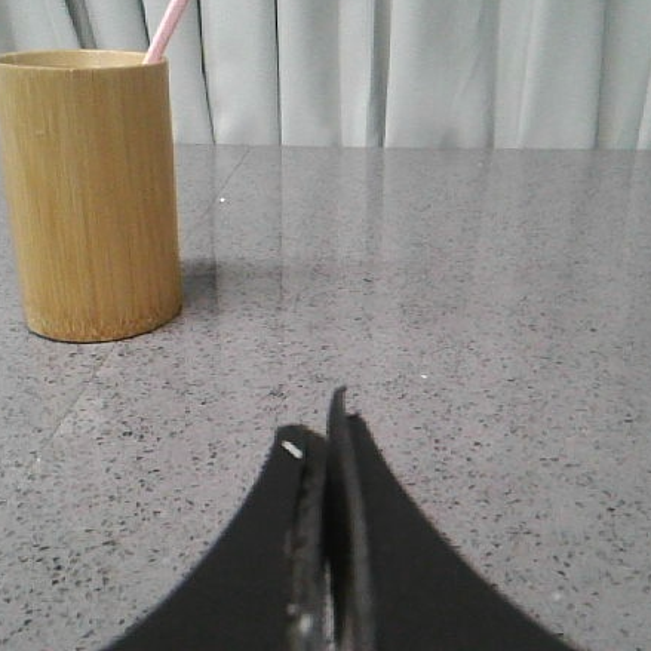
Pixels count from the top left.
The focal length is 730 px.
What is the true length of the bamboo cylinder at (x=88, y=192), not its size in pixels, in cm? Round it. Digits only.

15

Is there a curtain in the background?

Yes, pale curtains hang in the background.

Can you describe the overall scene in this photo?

A bamboo cup with a pink stick poking out of it stands on a speckled gray surface, toward the left. Pale curtains hang in the background. The dark jaws of a gripper reach in from the bottom of the view.

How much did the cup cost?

I can't tell the cup's price from a photo.

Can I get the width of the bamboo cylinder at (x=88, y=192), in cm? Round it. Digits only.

8

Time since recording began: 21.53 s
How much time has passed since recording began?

21.53 s

